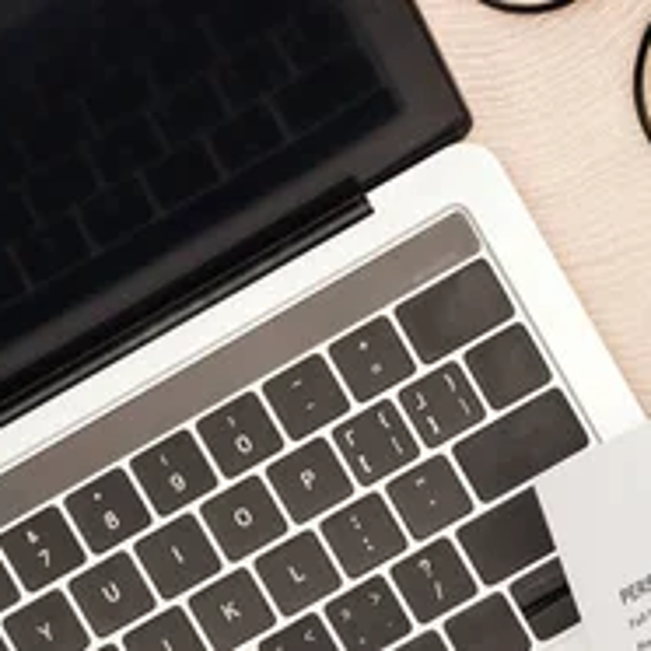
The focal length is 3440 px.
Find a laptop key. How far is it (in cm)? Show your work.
Pixel: (519, 446)
Endpoints: (467, 474), (575, 414)
Size in the image = √((575 − 467)² + (474 − 414)²) = 124 px
Physical size ≈ 3.0 cm
Distance from the camera = focal length × physical size ÷ size in the image = 3440 × 3.0 ÷ 124 = 83.2 cm
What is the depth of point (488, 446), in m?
0.83
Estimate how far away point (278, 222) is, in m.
0.84
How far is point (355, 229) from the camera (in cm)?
84.1
